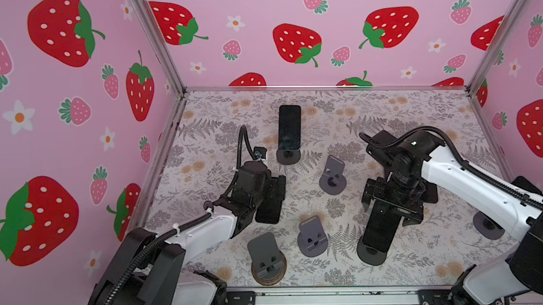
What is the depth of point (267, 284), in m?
0.785
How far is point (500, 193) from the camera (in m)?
0.474
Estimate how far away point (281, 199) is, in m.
0.841
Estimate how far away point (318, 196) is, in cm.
94.7
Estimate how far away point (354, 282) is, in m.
0.793
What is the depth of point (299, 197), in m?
0.942
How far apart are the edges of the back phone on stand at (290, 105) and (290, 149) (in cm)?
14.0
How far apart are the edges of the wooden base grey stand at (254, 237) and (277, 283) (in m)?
0.159
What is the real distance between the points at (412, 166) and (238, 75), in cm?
84.2
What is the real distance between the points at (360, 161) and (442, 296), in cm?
43.0
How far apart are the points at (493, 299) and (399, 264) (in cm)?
24.7
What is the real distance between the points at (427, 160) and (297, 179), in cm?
51.7
